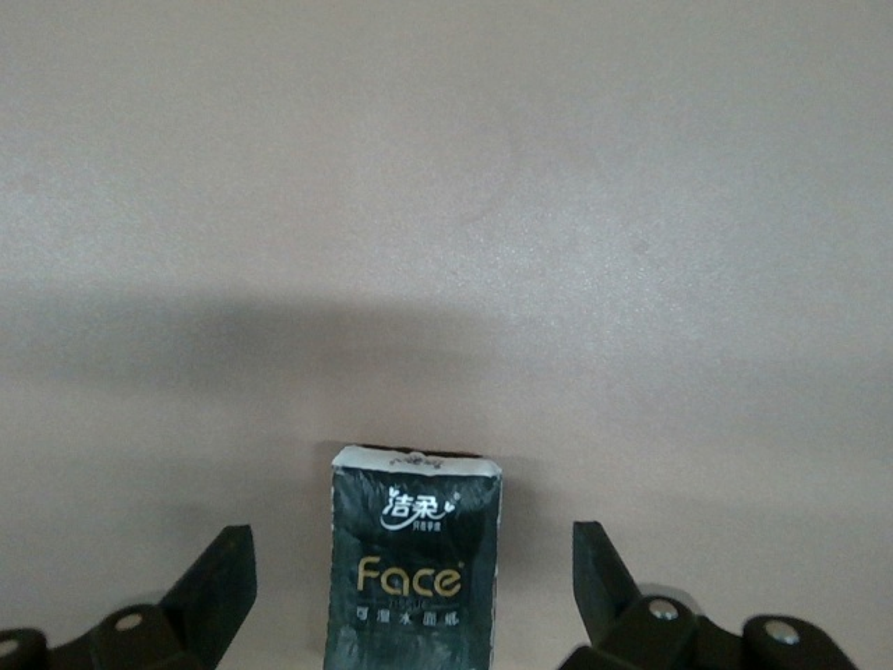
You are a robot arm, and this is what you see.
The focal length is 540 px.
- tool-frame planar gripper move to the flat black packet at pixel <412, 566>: 0.1 centimetres to the left, 0.9 centimetres down.
